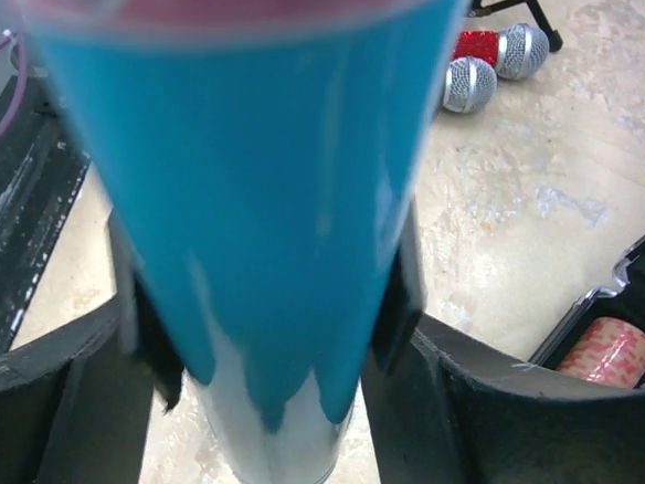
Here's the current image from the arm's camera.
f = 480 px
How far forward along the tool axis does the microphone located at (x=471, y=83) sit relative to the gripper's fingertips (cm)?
30.5
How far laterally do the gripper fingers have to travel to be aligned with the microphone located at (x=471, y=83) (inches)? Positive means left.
-7.6
